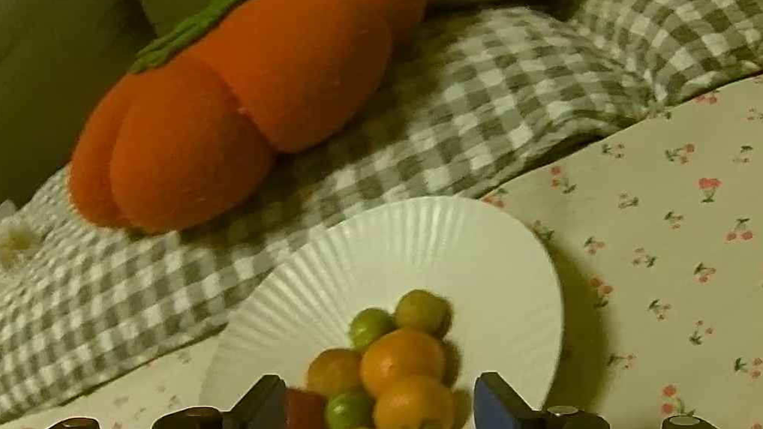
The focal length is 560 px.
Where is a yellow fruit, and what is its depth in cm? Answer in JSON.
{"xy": [416, 409], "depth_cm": 23.3}
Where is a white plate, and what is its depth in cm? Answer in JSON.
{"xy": [461, 250], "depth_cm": 30.7}
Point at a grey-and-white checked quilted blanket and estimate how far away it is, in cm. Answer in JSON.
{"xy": [711, 6], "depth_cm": 31.5}
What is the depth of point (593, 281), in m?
0.28
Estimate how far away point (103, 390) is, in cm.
44.2
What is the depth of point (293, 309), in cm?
34.9
